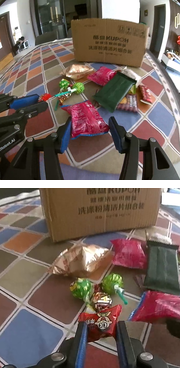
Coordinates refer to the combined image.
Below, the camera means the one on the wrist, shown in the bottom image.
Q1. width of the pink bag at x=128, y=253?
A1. about 45 millimetres

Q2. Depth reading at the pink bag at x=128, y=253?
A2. about 226 millimetres

